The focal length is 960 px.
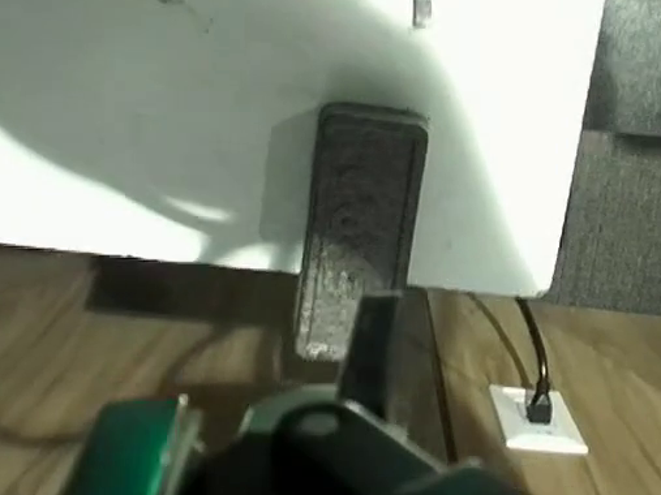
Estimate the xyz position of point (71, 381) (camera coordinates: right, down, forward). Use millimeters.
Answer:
(-247, 130, 997)

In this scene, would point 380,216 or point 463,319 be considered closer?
point 380,216

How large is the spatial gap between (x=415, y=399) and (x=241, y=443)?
3.024 ft

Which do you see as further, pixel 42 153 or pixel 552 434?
pixel 552 434

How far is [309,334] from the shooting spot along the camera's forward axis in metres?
0.49

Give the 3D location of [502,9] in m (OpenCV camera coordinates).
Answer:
(0.082, -0.114, 0.449)

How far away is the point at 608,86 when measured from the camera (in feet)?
1.68

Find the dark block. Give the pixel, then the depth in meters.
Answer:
(360, 228), 0.468 meters

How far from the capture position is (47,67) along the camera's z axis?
47.3 centimetres

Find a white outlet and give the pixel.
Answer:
(544, 438)

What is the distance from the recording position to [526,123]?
46.3cm

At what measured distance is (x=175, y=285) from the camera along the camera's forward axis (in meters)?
1.31

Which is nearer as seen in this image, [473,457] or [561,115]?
[561,115]

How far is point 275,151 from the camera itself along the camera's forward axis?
47.6 cm

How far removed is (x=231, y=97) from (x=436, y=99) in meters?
0.10

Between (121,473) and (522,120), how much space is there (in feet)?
1.26

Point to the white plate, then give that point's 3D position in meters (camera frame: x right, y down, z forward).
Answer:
(46, 33), at (-0.128, -0.099, 0.469)

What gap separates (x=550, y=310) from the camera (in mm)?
1380

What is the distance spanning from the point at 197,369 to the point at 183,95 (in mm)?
621

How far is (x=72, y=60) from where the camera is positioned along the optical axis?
0.47m
